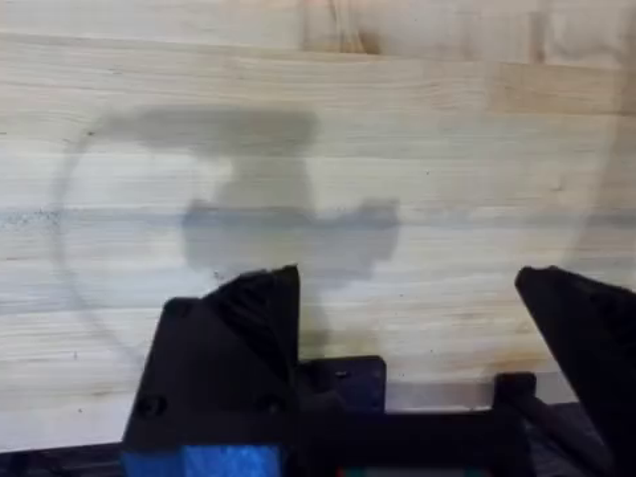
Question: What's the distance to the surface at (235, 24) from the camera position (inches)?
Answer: 16.0 in

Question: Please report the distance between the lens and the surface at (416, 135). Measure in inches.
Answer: 18.0 in

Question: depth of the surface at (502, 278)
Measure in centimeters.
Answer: 50.4 cm

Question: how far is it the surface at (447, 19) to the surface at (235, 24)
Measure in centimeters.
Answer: 19.2 cm

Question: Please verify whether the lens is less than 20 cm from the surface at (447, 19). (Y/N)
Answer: N

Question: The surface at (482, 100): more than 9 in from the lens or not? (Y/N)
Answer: Y

